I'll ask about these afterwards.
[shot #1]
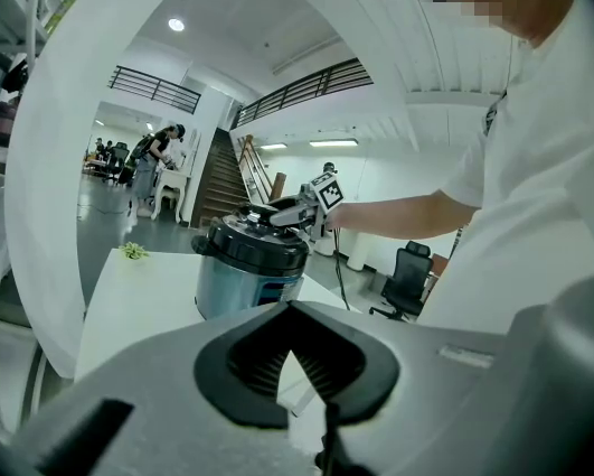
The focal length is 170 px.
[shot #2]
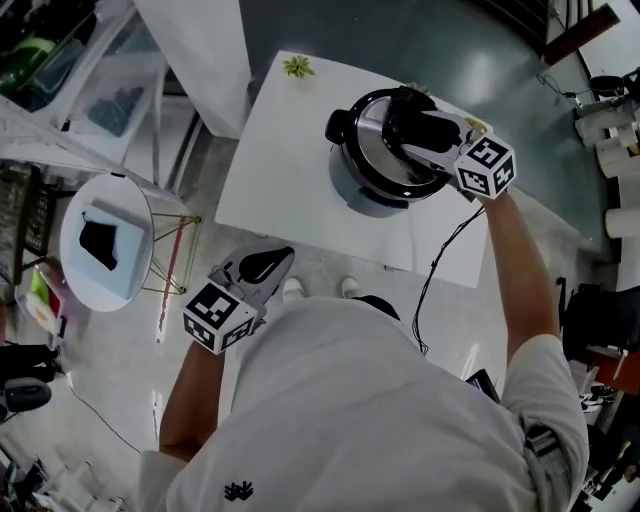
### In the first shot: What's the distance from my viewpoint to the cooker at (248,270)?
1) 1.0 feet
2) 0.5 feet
1) 1.0 feet

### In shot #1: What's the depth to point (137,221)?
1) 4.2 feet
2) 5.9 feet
2) 5.9 feet

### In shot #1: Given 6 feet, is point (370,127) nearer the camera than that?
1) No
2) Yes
1) No

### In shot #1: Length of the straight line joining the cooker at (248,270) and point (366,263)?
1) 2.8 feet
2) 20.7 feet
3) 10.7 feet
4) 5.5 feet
3) 10.7 feet

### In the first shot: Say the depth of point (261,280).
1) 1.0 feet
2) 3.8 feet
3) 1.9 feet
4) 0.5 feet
1) 1.0 feet

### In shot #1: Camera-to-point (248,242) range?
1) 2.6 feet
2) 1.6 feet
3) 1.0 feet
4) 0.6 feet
3) 1.0 feet

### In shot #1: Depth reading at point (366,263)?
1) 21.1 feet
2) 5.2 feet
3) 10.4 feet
3) 10.4 feet

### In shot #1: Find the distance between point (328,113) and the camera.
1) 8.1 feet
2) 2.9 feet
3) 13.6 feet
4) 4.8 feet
1) 8.1 feet

